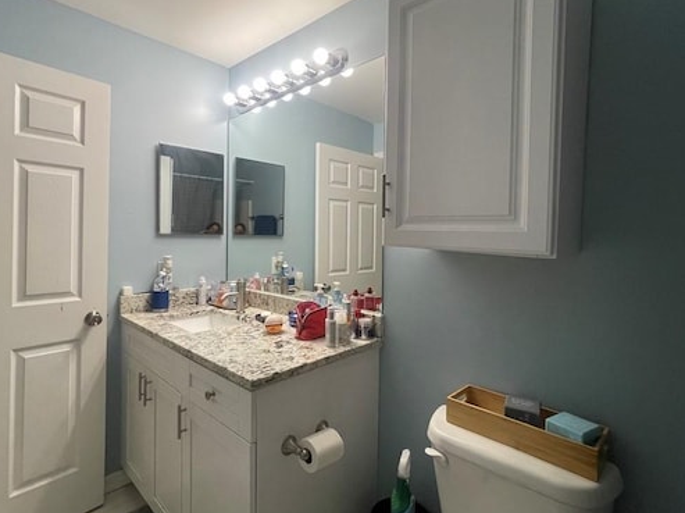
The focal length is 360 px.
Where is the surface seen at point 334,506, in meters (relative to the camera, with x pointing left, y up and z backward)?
(0.04, -0.87, -1.30)

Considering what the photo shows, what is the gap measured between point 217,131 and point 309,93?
0.69 metres

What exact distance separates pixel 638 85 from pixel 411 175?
0.59 metres

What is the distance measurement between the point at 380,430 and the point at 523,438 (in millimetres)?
635

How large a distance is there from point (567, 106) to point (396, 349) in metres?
0.95

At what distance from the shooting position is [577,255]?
104cm

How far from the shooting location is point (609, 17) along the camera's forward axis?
970 mm

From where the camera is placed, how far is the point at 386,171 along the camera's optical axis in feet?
3.57

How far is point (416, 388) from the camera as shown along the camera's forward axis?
54.1 inches

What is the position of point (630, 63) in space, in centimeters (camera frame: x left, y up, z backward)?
(-73, 50, -95)

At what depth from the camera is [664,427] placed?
3.15 ft

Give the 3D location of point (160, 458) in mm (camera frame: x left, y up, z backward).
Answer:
(747, -812, -1435)

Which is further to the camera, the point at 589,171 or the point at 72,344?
the point at 72,344

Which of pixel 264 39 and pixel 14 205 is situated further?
pixel 264 39

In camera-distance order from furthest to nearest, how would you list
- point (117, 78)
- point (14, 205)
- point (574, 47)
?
point (117, 78) > point (14, 205) > point (574, 47)

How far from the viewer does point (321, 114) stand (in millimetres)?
1676

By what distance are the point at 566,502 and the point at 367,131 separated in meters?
1.28

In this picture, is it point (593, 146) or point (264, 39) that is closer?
point (593, 146)

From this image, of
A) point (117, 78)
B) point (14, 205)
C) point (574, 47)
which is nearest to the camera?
point (574, 47)

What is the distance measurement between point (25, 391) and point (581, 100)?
2176 millimetres

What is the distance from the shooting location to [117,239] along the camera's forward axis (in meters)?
1.70

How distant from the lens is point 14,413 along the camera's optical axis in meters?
1.36

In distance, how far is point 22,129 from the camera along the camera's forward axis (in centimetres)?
130
